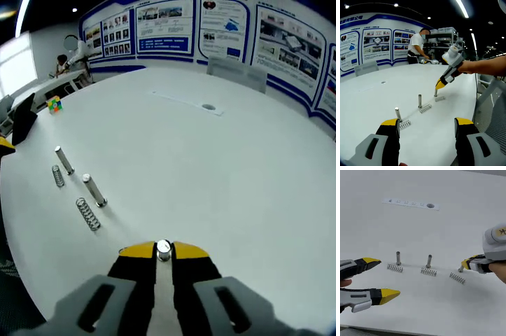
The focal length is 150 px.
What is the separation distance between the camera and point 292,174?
0.241m

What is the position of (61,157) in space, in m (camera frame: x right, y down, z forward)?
(-0.175, -0.018, 0.196)

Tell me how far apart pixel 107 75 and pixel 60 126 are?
3668mm

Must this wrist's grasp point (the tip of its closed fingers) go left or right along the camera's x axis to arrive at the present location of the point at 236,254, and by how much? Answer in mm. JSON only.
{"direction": "right", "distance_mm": 84}

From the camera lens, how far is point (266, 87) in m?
1.407

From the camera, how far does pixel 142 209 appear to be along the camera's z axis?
18.9 centimetres

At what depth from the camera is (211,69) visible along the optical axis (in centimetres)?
81.8

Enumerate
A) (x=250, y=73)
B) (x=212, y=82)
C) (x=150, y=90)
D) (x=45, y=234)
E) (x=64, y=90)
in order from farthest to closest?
1. (x=64, y=90)
2. (x=250, y=73)
3. (x=212, y=82)
4. (x=150, y=90)
5. (x=45, y=234)

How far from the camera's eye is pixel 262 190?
0.213 meters

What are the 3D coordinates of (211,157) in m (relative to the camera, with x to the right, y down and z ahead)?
(0.080, -0.020, 0.262)

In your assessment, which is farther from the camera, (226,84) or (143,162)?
(226,84)

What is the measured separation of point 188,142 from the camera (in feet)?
0.948

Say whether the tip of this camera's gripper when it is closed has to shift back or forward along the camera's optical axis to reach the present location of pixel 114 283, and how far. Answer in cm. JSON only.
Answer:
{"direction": "back", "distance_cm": 7.5}

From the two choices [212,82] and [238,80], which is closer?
[212,82]

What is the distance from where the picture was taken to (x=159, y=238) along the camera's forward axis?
0.536 feet

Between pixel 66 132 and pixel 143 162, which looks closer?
pixel 143 162

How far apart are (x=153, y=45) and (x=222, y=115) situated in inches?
98.50

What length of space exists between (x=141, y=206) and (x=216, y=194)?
0.110m

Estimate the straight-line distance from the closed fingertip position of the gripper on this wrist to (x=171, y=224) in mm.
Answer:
53

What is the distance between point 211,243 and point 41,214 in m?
0.260

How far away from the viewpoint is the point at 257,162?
260 millimetres

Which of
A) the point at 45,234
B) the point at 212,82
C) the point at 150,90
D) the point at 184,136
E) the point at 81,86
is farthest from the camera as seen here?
the point at 81,86

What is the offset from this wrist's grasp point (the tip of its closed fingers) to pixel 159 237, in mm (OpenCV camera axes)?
(-11, 18, 40)

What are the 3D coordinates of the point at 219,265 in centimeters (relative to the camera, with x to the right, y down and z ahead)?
(6.2, 11.5, 13.9)

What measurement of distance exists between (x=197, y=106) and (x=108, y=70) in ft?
11.937

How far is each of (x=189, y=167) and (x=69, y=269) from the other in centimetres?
23.9

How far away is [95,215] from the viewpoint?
0.584ft
